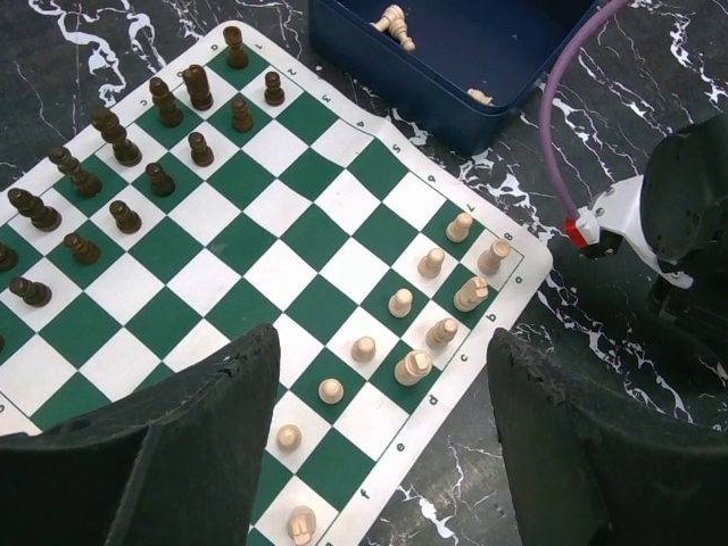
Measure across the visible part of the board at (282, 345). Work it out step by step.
Real size: about 33.5 cm
Edges: (33, 168), (424, 446)
Size in the image = sqrt((424 - 33)^2 + (446 - 168)^2) = 480 px
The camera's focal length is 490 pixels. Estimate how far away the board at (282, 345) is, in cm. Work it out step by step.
Depth = focal length * real size / size in the image = 490 * 33.5 / 480 = 34.2 cm
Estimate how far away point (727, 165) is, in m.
0.187
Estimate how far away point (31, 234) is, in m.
0.330
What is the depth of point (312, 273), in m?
0.348
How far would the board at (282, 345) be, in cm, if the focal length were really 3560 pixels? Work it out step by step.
Depth = focal length * real size / size in the image = 3560 * 33.5 / 480 = 248.5 cm
